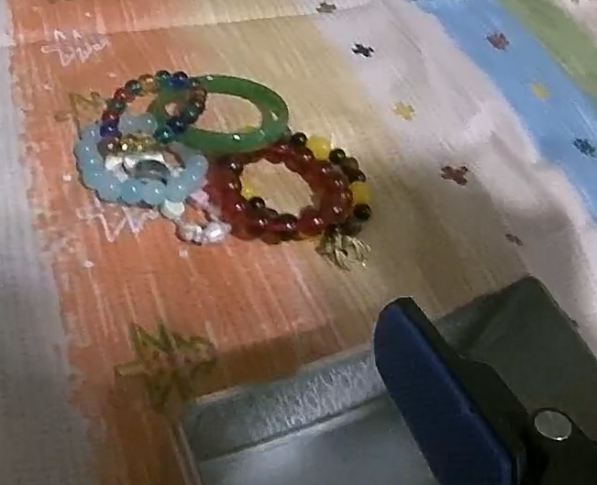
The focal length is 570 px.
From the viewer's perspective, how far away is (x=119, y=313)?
0.739 ft

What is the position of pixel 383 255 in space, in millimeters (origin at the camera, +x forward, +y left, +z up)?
(279, -43, -7)

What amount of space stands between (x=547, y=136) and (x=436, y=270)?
163mm

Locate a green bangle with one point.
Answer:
(234, 114)

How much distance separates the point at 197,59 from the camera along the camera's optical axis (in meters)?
0.336

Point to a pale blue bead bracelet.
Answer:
[126,185]

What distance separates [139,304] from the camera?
9.07 inches

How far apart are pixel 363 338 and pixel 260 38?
0.713ft

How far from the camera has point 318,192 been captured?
29.2 cm

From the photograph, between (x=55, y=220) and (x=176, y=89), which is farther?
(x=176, y=89)

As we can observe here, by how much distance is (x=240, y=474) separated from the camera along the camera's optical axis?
0.646 feet

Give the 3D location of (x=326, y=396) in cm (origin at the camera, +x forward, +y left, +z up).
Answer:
(19.1, -1.1, -5.3)

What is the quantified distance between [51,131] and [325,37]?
0.203 m

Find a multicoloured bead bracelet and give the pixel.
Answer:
(151, 100)

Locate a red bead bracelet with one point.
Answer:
[289,192]

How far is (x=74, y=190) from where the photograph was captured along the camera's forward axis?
0.843 ft

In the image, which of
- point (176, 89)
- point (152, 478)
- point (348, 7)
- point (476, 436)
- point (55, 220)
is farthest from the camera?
point (348, 7)

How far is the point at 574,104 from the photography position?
406mm

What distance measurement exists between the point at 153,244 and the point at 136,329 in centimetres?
4.4

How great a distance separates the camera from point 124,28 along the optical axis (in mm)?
340

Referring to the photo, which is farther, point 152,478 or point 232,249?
point 232,249
